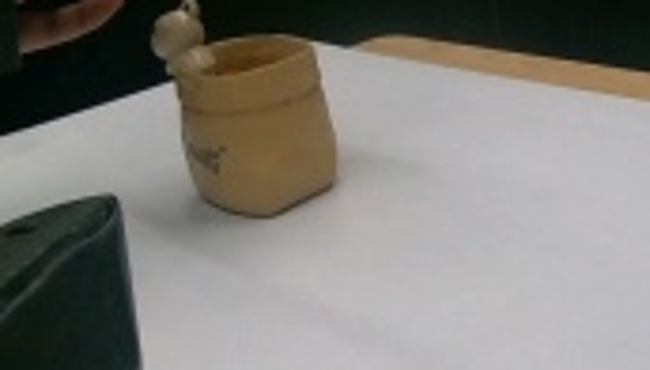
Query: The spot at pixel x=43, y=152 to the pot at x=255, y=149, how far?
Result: 22.0cm
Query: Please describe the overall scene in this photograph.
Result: A tan, wooden-looking container with a rounded body and faint dark markings stands on a white surface, with a small figure or ball-shaped ornament at its rim. A dark green object intrudes at the lower left, and part of a hand is visible at the upper left. The background is dark, with a strip of light brown material along the far edge of the white surface.
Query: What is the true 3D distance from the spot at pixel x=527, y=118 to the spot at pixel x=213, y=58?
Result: 18.9cm
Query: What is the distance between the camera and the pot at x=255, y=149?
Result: 41.5cm
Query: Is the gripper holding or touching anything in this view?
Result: No object is visibly held or touched by the gripper.
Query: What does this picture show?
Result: The picture shows a small tan container with a rounded ornament at its rim, resting on a white surface against a dark background.
